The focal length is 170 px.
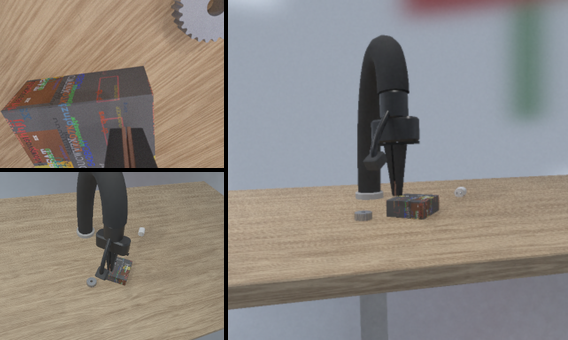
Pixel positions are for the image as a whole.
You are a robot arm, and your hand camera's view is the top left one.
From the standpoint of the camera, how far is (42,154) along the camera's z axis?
0.121 m

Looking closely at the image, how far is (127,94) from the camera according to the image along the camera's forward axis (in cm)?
9.9

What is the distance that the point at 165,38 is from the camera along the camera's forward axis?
11.8 centimetres

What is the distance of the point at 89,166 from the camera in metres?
0.128

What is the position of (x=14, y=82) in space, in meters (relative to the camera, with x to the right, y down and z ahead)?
(-0.077, -0.001, 0.137)

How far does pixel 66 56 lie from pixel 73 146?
63mm

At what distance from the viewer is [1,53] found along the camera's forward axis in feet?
0.409

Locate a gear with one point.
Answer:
[220, 10]

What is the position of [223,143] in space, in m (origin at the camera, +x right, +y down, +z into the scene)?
(0.110, 0.059, 0.170)

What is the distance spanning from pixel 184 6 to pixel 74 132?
9.7 cm

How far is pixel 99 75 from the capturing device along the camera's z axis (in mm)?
123

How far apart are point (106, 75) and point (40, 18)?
0.187ft

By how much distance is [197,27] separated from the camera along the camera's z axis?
9.8 centimetres

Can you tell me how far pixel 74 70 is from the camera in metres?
0.131

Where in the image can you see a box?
(78, 122)

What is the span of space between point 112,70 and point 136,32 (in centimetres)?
3.2
